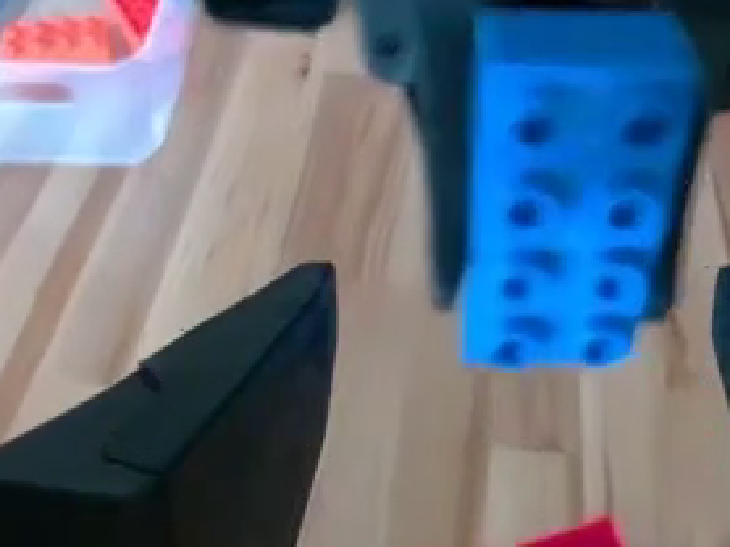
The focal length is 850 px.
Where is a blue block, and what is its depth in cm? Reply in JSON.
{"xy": [589, 74], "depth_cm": 11.9}
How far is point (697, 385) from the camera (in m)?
0.429
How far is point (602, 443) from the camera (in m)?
0.404
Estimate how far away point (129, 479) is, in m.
0.057
